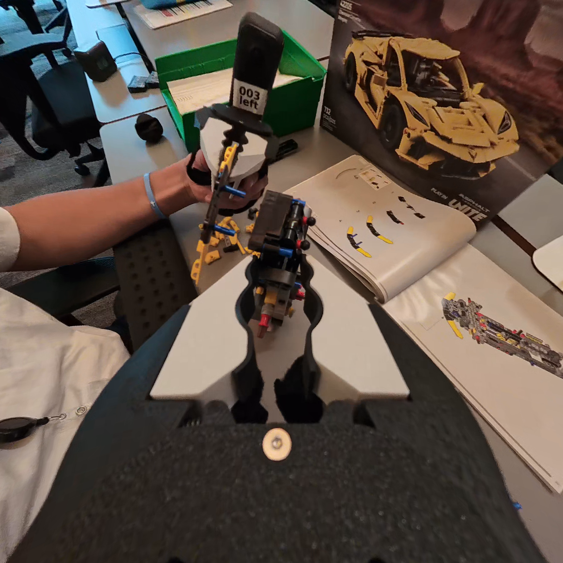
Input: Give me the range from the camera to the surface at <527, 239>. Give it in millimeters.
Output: 389 mm.
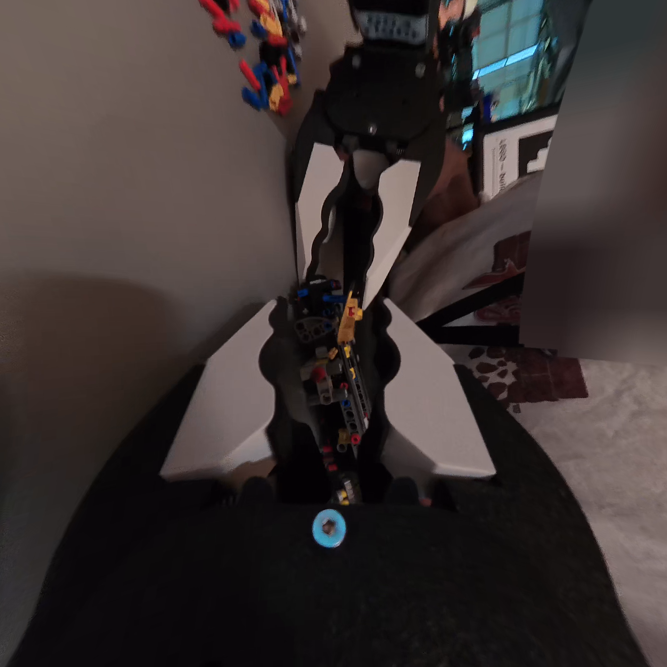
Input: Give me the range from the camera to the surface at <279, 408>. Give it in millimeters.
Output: 78 mm.
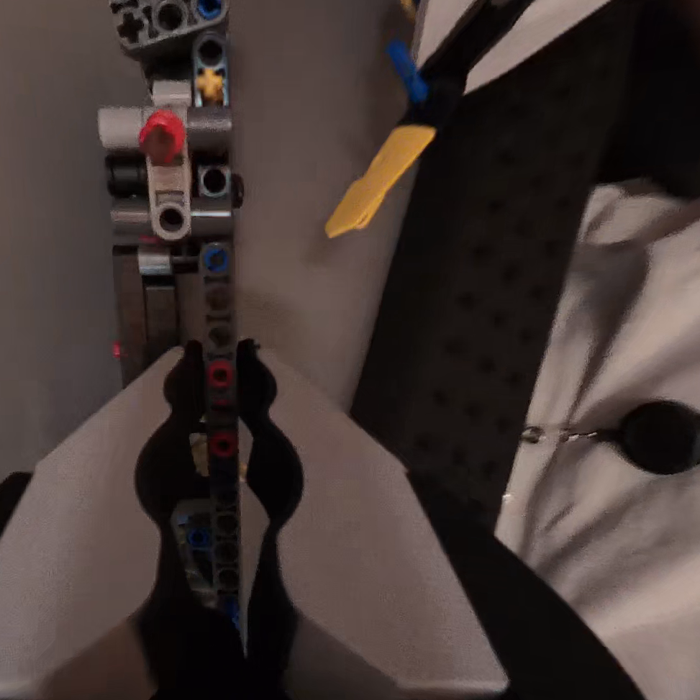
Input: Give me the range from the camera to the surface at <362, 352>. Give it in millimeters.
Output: 259 mm.
